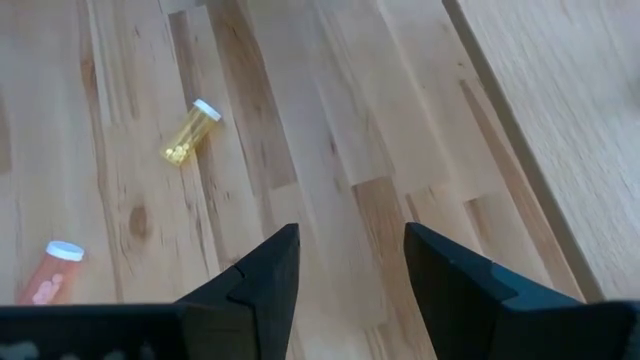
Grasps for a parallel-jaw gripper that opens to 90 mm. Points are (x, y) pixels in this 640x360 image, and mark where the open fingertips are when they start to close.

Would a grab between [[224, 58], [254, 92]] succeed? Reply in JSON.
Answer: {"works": false, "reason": "misses"}

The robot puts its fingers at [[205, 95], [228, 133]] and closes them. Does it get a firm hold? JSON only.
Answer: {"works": true}

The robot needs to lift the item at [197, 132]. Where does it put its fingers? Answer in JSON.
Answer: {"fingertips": [[197, 98], [226, 134]]}

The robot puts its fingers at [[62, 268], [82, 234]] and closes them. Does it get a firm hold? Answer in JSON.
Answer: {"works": true}

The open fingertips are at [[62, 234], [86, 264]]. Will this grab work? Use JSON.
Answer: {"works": true}

